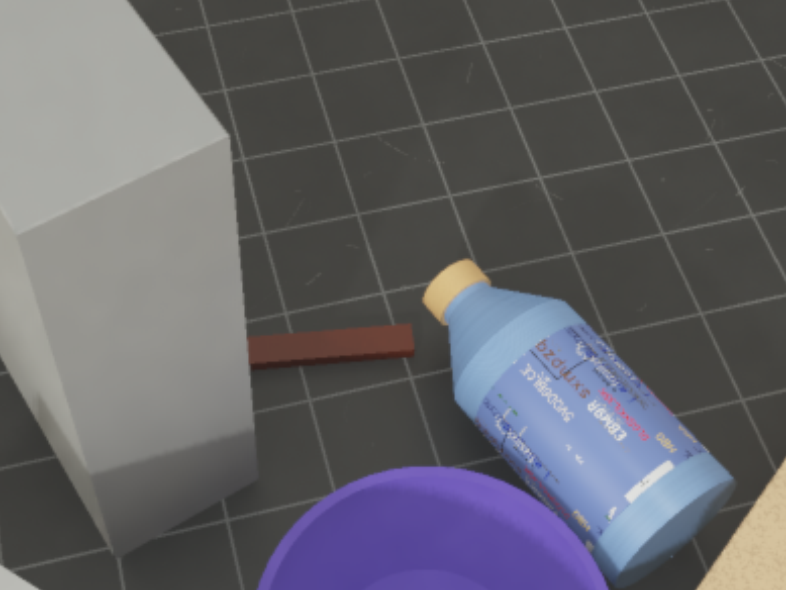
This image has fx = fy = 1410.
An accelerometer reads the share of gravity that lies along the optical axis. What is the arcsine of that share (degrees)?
57°.
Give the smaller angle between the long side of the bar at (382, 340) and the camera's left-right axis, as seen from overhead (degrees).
7°.
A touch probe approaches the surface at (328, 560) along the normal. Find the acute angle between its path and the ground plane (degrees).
33°.
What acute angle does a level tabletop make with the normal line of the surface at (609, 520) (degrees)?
35°.
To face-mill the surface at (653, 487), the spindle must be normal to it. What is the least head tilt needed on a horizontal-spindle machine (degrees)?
75°.
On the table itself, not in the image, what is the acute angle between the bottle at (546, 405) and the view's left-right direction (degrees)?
53°.
